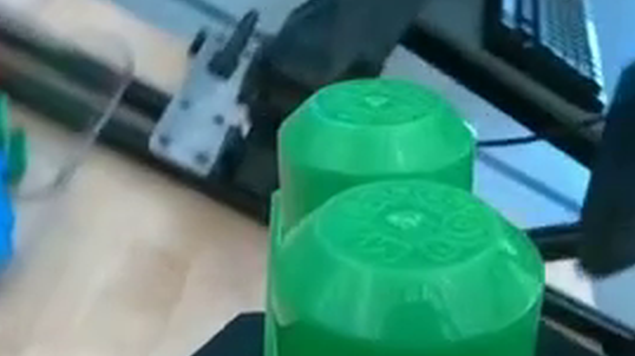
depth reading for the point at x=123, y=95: 0.60m
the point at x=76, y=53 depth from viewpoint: 0.61m
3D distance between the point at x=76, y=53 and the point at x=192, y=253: 0.20m
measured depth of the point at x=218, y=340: 0.09m
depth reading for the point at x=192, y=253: 0.54m
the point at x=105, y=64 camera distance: 0.61m
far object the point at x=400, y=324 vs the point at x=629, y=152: The point at x=629, y=152
